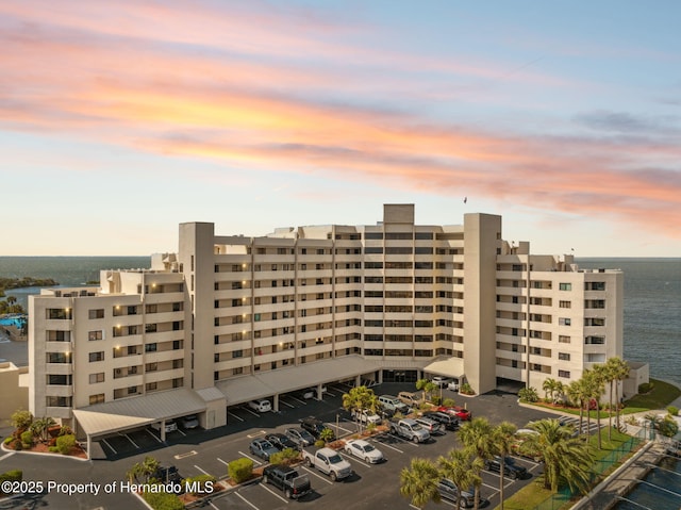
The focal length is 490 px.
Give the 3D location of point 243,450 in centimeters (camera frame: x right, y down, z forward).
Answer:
(-1172, 2358, 5856)

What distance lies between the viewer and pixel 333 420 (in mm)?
69250

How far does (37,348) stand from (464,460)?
52.4 metres

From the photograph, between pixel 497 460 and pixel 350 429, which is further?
pixel 350 429

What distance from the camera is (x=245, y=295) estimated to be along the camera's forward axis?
253ft

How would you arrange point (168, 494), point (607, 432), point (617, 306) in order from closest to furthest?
point (168, 494) → point (607, 432) → point (617, 306)

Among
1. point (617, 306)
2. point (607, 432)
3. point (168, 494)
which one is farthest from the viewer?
point (617, 306)

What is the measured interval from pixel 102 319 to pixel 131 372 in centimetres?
821

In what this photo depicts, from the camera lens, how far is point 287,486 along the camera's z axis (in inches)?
1903

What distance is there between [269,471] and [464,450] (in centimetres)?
2211

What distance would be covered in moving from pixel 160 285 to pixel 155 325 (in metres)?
5.57

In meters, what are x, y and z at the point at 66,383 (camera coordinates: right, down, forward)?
(-34.07, 16.01, 60.47)

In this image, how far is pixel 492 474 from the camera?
52844 mm

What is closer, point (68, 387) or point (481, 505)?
point (481, 505)

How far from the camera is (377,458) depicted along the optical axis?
55344mm

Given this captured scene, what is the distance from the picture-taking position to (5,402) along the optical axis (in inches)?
2721

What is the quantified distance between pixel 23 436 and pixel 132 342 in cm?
1573

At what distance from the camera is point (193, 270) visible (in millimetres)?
70312

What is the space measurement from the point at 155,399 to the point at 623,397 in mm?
71094

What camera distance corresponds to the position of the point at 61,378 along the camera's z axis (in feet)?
199

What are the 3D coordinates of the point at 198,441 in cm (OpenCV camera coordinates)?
(-1792, 2349, 6134)

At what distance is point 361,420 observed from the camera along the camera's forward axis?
2618 inches

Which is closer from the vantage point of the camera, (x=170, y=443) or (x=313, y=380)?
(x=170, y=443)
